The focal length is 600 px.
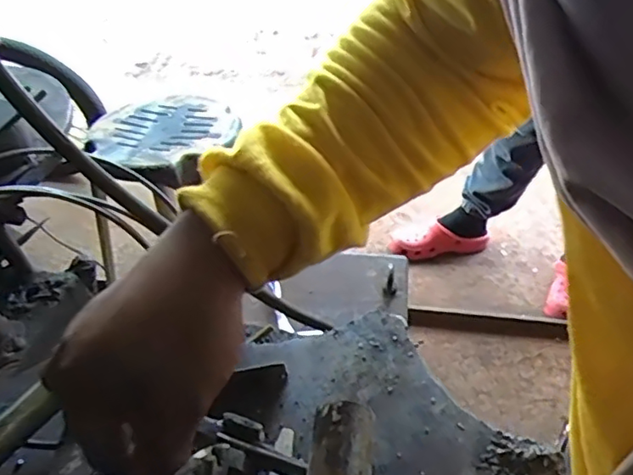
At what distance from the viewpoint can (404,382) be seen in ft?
1.242

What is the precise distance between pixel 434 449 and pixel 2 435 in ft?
0.852

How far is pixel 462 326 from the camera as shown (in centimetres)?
139.3

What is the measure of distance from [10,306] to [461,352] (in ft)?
3.467

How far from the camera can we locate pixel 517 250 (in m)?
1.575

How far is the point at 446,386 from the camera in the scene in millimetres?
1312

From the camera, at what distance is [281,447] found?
13.93 inches

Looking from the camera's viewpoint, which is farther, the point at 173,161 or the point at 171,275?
the point at 173,161

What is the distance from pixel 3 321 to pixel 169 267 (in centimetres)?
26.1

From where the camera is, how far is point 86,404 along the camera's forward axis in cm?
27.5

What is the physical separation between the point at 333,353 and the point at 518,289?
3.852 feet

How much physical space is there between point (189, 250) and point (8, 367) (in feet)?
0.842

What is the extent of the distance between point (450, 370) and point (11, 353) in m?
1.044

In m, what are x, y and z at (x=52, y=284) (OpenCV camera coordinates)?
(-0.221, 0.039, 0.501)

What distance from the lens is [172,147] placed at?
3.928 feet

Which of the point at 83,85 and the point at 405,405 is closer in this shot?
the point at 405,405

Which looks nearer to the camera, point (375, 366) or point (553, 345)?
point (375, 366)

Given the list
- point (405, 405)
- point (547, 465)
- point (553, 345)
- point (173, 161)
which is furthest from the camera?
point (553, 345)

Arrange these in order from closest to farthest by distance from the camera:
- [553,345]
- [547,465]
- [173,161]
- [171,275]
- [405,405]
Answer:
[171,275] < [547,465] < [405,405] < [173,161] < [553,345]

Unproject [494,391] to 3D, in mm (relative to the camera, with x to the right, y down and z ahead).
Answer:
(380, 329, 1279)

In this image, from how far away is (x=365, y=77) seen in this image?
0.969 feet

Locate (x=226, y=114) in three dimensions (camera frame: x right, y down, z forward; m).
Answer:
(-0.196, -0.268, 1.300)

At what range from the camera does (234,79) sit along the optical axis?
2491mm
